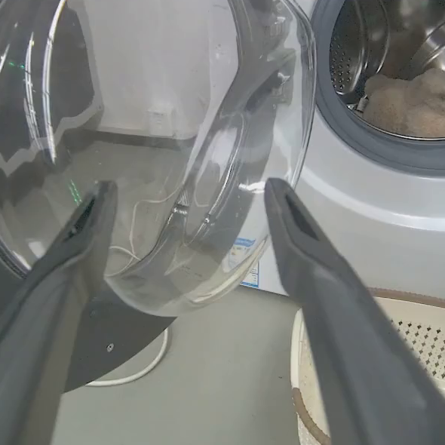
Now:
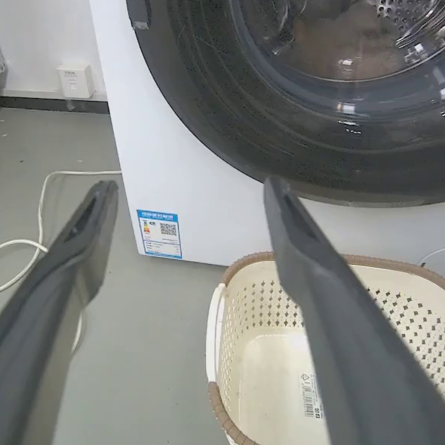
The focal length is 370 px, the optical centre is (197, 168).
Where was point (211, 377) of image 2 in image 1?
[295, 384]
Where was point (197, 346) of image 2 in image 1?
[271, 367]
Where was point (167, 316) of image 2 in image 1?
[243, 337]
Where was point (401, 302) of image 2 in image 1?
out of view
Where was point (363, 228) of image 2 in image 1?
[434, 271]
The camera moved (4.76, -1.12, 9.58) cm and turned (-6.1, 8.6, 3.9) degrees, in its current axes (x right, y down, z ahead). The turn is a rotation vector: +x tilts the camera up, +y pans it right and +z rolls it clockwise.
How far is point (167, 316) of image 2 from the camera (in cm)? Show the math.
Same point in image 1: (243, 337)
Lens distortion: small
Corrected for the turn = (243, 337) rotated by (6.1, -8.6, -3.9) degrees = (196, 289)
Shift in x = 196 - 167 = 29 px
Pixels from centre = 196 - 197 = -1 px
Depth = (focal length · move right - pixels from centre · move ahead) / shift = (370 · 4.76 - (-1) · 9.58) / 29 = (1761.2 - (-9.58)) / 29 = 1770.78 / 29 = 61.1 cm
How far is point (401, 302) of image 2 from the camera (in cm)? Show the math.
Same point in image 1: out of view, so can't triangulate
Depth ≈ 49.5 cm
